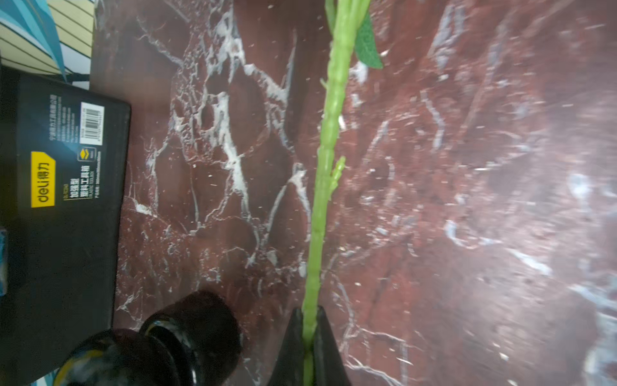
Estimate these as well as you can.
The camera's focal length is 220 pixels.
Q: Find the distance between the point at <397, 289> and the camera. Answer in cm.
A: Around 15.8cm
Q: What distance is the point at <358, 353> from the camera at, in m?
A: Around 0.172m
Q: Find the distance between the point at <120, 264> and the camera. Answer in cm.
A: Around 31.0cm
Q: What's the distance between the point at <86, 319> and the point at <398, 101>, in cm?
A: Around 44.5cm
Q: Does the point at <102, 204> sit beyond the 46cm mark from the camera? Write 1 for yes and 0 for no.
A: 0
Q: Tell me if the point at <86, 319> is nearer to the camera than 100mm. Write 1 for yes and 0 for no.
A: 0
